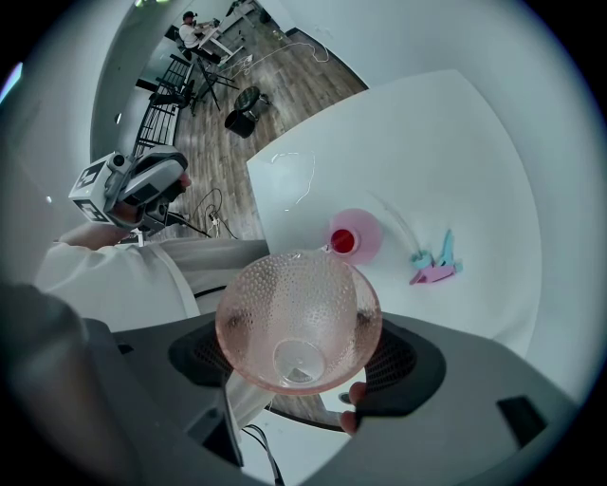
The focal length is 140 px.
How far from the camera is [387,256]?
229 mm

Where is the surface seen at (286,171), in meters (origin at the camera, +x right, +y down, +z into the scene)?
(-0.029, -0.159, 0.305)

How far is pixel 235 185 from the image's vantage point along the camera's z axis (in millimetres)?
1505

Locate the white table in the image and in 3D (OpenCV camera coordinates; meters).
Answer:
[417, 142], at (0.210, -0.176, 0.183)

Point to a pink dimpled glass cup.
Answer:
(299, 318)

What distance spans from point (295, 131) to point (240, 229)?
138.2 cm

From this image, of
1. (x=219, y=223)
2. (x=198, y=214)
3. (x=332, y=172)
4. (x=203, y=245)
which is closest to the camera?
(x=332, y=172)

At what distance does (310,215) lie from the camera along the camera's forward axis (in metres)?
0.289

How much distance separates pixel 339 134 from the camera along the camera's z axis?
0.810ft

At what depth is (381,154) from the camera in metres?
0.216

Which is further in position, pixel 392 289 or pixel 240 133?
pixel 240 133

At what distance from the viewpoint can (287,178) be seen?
0.306 m

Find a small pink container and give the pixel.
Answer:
[355,234]

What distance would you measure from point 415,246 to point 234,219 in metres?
1.648

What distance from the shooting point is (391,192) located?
21.7cm

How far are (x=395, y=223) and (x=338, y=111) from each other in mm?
261

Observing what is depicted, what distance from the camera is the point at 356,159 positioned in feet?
0.784

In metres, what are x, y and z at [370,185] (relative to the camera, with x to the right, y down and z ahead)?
(0.126, -0.100, 0.233)

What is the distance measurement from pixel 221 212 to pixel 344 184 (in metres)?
1.765

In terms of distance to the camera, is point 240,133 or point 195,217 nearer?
point 240,133
